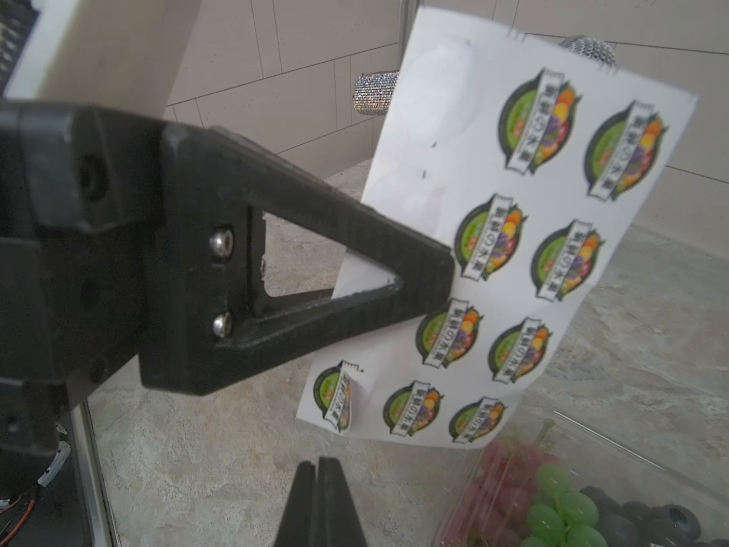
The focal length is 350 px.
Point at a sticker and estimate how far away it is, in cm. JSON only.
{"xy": [538, 111], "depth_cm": 8.9}
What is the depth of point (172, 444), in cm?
33.6
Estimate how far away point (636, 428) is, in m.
0.308
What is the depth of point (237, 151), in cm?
8.1
